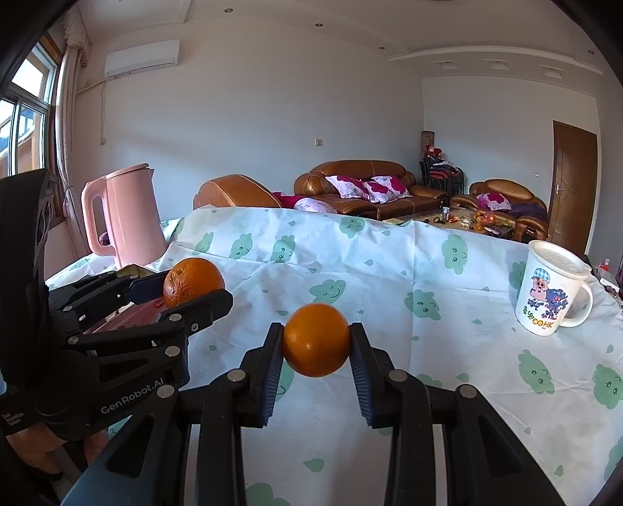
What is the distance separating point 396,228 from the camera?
36.7 centimetres

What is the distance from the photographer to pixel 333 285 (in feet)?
1.08

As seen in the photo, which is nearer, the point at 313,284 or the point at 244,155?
the point at 313,284

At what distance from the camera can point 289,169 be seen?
2683 millimetres

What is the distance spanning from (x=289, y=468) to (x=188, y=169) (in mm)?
2577

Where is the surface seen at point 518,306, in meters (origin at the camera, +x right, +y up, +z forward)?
(0.274, -0.052, 0.232)

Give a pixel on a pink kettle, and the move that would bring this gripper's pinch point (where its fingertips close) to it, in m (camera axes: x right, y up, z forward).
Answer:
[125, 218], offset (-0.392, 0.139, 0.242)

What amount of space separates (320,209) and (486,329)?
132.4 cm

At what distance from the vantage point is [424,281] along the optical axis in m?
0.33

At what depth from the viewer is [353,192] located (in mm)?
2384

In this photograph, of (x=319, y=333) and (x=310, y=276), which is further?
(x=310, y=276)

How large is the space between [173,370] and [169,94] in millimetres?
2738

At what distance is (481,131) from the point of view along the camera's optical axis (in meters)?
2.81

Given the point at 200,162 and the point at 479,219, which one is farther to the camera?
the point at 200,162

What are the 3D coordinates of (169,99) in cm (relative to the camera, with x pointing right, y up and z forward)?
(-146.0, 170.1, 161.9)

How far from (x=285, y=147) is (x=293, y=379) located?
282.5 cm

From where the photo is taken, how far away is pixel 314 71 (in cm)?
230.3

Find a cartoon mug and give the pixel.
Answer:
(551, 288)

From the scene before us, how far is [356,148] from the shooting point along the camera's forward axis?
10.075 ft
